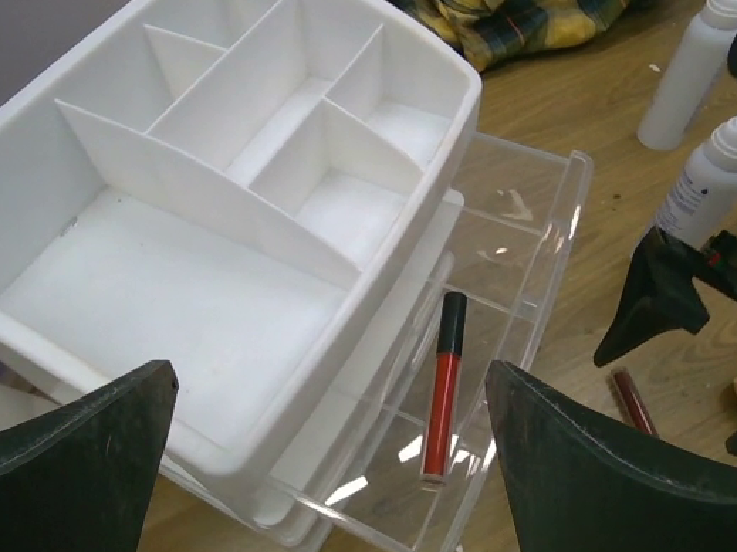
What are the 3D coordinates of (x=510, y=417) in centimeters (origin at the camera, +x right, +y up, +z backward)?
(3.3, -3.4, -13.0)

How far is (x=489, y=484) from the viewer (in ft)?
1.297

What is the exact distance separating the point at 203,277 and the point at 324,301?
58 millimetres

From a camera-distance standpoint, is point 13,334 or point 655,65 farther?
point 655,65

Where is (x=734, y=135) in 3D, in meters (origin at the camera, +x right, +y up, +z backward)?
(0.240, 0.092, -0.372)

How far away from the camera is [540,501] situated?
10.9 cm

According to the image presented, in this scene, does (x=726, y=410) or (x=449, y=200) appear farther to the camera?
(x=726, y=410)

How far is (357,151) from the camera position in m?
0.272

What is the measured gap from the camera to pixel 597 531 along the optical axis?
84 millimetres

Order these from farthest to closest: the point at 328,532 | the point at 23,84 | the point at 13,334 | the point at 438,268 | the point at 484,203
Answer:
the point at 23,84
the point at 484,203
the point at 328,532
the point at 438,268
the point at 13,334

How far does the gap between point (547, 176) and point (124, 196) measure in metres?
0.414

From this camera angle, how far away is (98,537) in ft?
0.335

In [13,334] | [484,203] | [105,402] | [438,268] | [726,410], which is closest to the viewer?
[105,402]

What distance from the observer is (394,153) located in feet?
0.861

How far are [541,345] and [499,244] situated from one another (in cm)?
10.6

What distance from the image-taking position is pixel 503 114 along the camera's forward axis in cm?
61.2

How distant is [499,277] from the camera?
1.624ft

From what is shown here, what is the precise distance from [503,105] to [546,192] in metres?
0.129

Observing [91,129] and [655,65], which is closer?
[91,129]

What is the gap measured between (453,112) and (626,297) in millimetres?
140

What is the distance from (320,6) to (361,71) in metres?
0.047

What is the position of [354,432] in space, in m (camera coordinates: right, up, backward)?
(-0.008, -0.083, -0.291)

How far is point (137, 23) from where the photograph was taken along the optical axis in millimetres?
274
